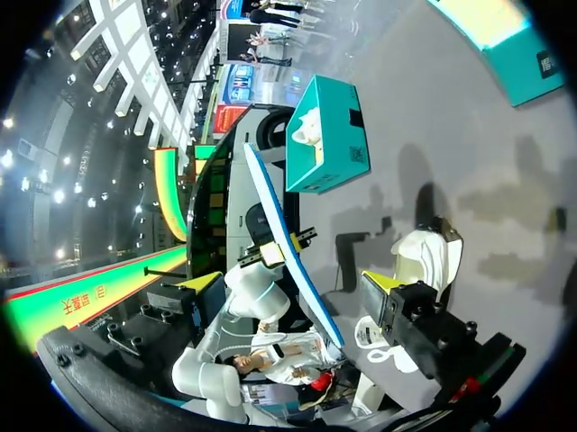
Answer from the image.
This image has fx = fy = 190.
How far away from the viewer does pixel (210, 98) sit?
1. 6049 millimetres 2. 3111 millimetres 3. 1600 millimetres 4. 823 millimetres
1.
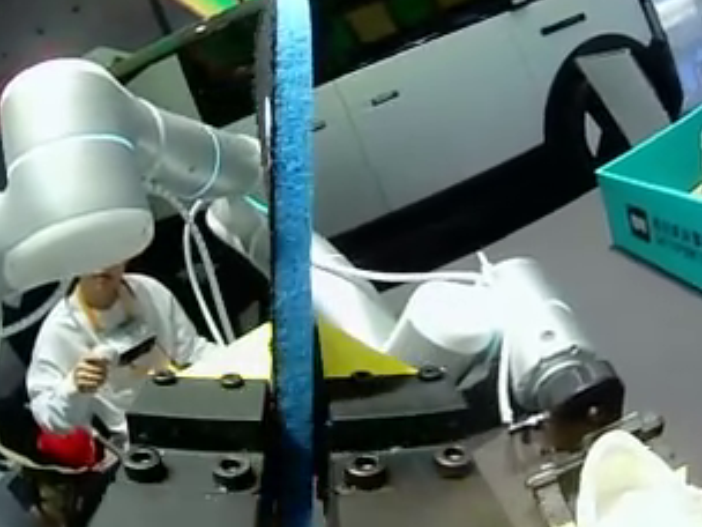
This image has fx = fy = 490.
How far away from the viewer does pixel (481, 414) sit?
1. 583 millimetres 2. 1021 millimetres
1.
